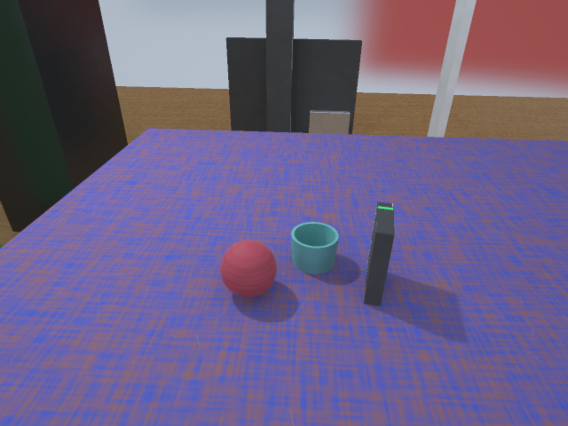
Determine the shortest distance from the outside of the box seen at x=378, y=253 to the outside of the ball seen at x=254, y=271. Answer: 8.7 centimetres
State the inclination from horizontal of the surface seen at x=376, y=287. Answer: 90 deg
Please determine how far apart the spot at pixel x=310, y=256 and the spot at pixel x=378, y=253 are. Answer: 8.1 centimetres
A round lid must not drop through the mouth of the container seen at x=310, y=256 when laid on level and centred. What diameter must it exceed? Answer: 4.5 centimetres
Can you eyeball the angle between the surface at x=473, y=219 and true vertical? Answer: 90 deg
